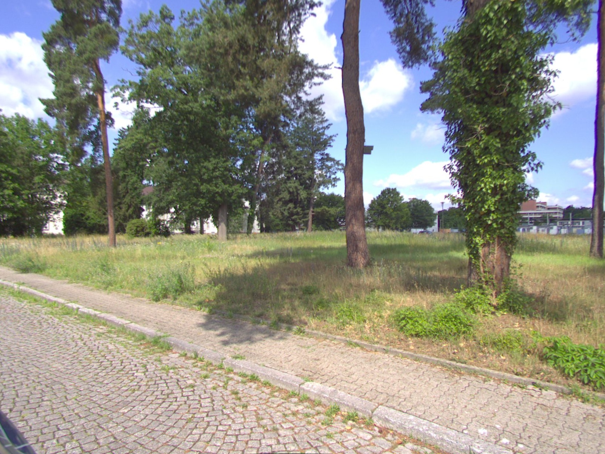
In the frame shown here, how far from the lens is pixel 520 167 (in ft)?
17.7

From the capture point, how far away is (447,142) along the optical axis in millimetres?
5951

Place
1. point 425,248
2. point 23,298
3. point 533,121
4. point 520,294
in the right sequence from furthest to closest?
point 425,248 > point 23,298 > point 520,294 > point 533,121

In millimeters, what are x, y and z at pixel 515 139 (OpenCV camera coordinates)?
(2961, -1176, 5340)

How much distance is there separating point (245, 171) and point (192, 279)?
1425 inches

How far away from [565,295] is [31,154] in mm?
59532

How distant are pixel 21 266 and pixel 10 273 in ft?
1.36

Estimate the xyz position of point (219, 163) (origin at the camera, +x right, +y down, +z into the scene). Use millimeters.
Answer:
(-8896, -6571, 39939)

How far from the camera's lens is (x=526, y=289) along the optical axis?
546 centimetres

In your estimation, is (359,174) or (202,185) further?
(202,185)

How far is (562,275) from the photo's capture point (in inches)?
372

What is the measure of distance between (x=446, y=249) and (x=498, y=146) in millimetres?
19019

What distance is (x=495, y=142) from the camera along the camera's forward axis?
5.18 metres

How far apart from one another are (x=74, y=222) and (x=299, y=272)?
72066mm

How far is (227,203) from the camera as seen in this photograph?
41414mm

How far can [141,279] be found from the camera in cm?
917

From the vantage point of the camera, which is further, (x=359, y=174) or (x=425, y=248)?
(x=425, y=248)

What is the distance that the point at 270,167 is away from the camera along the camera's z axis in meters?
53.8

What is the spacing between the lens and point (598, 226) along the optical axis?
53.1 ft

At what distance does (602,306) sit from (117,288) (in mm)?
9651

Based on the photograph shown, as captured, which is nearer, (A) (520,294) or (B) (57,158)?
(A) (520,294)

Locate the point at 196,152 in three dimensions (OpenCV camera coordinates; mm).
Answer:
(-12444, -8487, 43832)

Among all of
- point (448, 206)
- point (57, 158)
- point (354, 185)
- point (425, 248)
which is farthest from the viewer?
point (57, 158)
